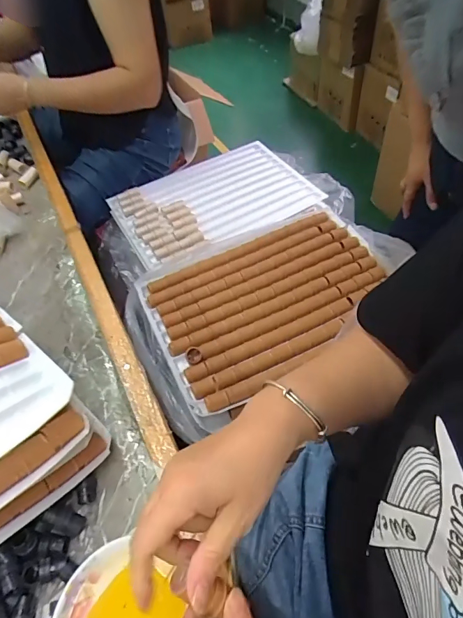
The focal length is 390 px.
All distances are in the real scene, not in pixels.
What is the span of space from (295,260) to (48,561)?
1.932ft

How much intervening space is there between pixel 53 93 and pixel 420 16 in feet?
2.310

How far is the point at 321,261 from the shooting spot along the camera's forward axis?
2.448 ft

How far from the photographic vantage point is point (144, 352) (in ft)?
2.251

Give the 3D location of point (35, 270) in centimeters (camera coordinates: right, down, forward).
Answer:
(-32.3, -6.4, 64.4)

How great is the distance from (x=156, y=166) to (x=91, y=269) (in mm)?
562

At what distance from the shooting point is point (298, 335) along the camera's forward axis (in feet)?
2.172

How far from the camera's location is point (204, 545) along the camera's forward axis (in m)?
0.246

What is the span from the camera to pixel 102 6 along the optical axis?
0.765 meters

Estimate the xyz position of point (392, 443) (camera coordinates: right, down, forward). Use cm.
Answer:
(11.4, 9.5, 27.6)

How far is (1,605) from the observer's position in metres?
0.339

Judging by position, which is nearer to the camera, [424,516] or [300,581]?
[424,516]

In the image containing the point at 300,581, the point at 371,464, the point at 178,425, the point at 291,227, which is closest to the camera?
the point at 371,464

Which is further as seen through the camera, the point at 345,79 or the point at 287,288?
the point at 345,79

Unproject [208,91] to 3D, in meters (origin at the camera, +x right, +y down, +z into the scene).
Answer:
(-0.097, -0.901, 1.613)

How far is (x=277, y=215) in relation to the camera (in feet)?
2.993

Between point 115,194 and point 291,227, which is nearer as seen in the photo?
point 291,227

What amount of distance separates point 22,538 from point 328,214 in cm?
75.0

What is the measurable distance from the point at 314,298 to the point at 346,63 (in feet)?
6.085

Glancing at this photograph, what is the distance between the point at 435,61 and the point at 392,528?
1.383ft

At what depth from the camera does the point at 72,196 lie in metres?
0.976

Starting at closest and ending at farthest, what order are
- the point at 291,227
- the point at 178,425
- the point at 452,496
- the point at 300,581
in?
the point at 452,496 < the point at 300,581 < the point at 178,425 < the point at 291,227

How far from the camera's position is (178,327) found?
67.4 centimetres
